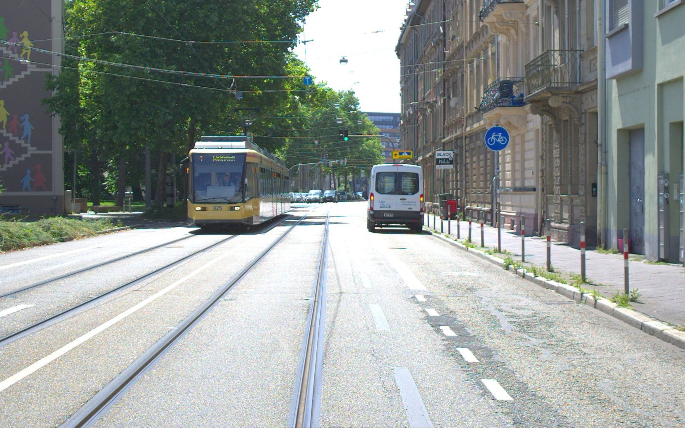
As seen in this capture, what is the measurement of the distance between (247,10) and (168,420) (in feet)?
167

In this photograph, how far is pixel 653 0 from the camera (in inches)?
996

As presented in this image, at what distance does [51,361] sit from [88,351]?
694mm

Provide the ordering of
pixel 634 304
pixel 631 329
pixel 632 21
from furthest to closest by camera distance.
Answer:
pixel 632 21 → pixel 634 304 → pixel 631 329

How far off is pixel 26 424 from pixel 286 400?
1.91 m

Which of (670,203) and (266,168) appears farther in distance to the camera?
(266,168)

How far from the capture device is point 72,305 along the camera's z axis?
1632 cm

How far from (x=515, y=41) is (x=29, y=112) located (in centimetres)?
2845

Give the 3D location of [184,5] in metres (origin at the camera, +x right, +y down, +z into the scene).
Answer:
(-7.26, -9.45, 56.93)

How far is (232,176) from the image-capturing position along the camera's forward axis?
50483 millimetres

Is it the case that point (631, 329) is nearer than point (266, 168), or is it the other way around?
point (631, 329)

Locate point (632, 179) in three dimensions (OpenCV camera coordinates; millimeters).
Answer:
(6625, -669, 27771)

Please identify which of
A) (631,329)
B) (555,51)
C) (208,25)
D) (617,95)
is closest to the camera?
(631,329)

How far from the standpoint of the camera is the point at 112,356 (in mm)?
11224

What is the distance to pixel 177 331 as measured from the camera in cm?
1341

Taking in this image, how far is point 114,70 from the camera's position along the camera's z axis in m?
55.3

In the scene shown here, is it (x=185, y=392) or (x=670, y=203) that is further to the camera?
(x=670, y=203)

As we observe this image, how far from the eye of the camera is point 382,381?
9.99 metres

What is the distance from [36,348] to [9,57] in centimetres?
5367

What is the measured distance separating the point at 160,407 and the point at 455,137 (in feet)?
192

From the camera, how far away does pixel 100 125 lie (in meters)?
59.5

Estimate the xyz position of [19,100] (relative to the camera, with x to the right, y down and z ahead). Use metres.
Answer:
(-16.51, -5.59, 62.86)

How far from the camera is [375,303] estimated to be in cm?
1679
